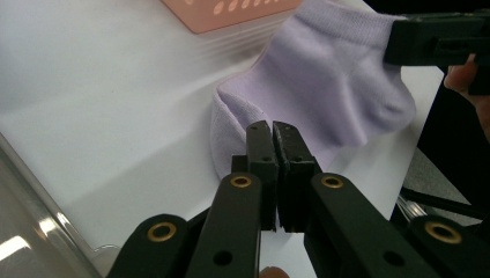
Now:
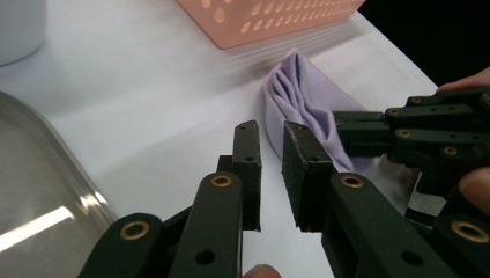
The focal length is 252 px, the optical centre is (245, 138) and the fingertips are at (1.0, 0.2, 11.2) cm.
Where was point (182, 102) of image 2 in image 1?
[150, 92]
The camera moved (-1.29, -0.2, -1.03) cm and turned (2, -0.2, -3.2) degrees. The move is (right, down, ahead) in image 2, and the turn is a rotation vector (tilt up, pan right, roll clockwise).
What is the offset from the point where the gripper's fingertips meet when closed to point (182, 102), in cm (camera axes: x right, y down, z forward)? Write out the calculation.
In image 1: (150, 92)
Lens distortion: small
Corrected for the turn = (150, 92) rotated by (-2, 0.2, 3.2) degrees = (154, 96)
Disparity in x = 154 - 182 = -28 px
Pixels from centre = 154 - 245 = -91 px
Depth = (focal length × move right - pixels from centre × move ahead) / disparity = (252 × (-1.29) - (-91) × (-1.03)) / (-28) = (-325.08 - 93.73) / (-28) = -418.81 / (-28) = 15.0 cm
Right of the camera = (x - centre x) × depth / focal length = (182 - 245) × 15.0 / 252 = -3.8 cm
Down from the camera = (y - centre y) × depth / focal length = (102 - 138) × 15.0 / 252 = -2.1 cm
From the fingertips = (right, down, depth) - fingertips = (-3.8, -2.1, 15.0) - (1.0, 0.2, 11.2) = (-4.8, -2.3, 3.8) cm
Would closing now pinch that exact spot? no
